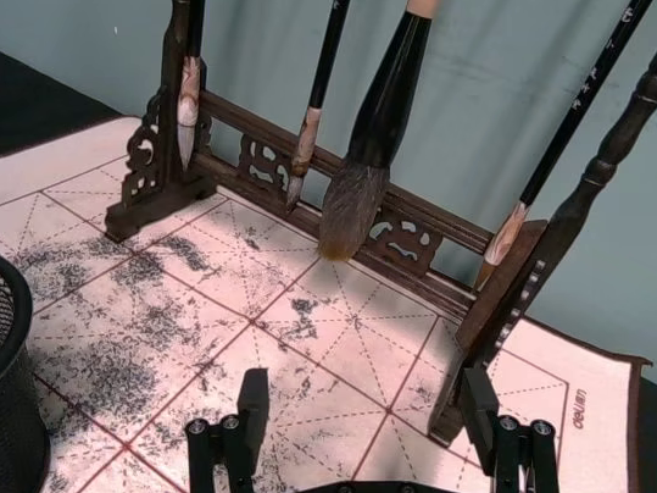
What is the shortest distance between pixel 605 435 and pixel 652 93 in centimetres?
21.7

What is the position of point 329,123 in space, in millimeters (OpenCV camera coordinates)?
(1, -99, 383)

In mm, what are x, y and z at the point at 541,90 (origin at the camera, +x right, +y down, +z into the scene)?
(140, -102, 306)

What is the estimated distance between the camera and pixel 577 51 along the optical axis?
28.7 cm

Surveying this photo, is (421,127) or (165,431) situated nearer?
(165,431)

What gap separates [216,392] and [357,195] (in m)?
0.130

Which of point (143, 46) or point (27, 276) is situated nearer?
point (27, 276)

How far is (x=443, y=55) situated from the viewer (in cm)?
32.4

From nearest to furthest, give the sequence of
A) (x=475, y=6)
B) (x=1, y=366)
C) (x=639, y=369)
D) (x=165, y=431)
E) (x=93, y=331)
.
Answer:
(x=1, y=366)
(x=165, y=431)
(x=93, y=331)
(x=475, y=6)
(x=639, y=369)

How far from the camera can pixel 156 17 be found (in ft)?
1.354

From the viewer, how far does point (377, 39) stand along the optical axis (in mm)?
337

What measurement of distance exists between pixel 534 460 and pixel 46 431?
0.213 metres

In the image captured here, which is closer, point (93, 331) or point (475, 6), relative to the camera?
point (93, 331)

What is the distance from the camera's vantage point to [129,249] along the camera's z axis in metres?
0.332

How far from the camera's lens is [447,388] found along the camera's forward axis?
301 millimetres

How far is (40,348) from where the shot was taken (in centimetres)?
26.0

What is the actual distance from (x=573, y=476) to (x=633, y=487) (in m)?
0.035

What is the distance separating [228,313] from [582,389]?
243 millimetres

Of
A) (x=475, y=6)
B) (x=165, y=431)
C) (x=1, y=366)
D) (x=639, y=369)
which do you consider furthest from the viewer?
(x=639, y=369)

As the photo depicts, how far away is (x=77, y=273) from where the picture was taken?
1.002 feet

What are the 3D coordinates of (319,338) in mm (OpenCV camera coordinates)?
(-5, 58, 308)

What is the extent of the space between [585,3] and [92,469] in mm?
360

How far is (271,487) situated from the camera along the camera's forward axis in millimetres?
232
